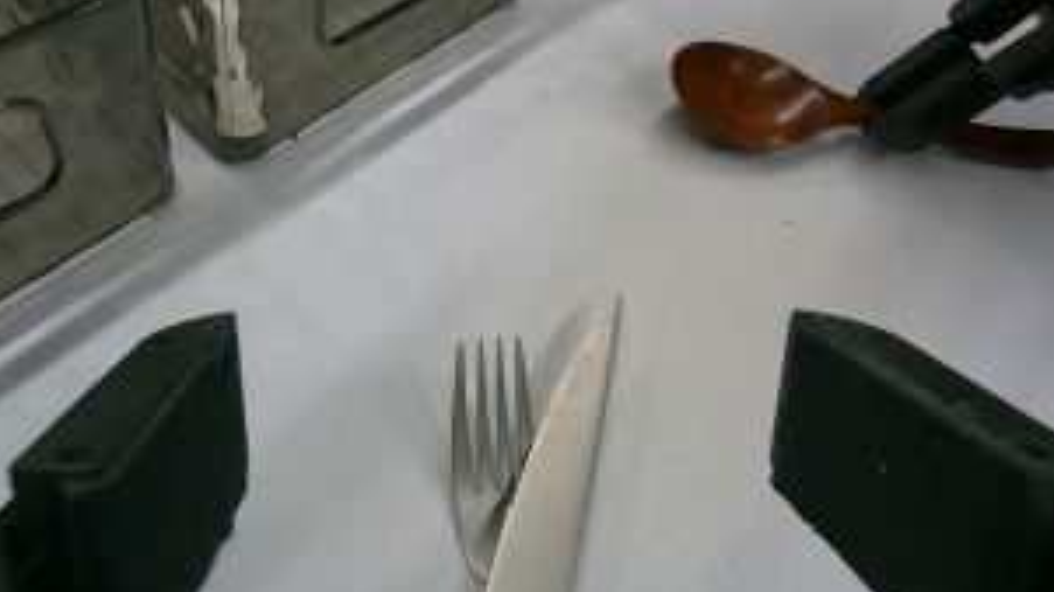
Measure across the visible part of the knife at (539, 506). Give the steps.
Physical size ≈ 1.8 cm
Edge pixels: (513, 502), (582, 515)
Size in the image = sqrt((582 - 513)^2 + (515 - 502)^2) = 70 px
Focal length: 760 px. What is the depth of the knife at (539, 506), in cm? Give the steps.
Distance from the camera = focal length * physical size / size in the image = 760 * 1.8 / 70 = 19.5 cm
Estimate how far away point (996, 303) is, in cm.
27.1
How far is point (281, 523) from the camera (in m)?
0.186
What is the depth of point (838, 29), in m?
0.342
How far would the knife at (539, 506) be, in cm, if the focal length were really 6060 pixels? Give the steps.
Distance from the camera = focal length * physical size / size in the image = 6060 * 1.8 / 70 = 155.8 cm
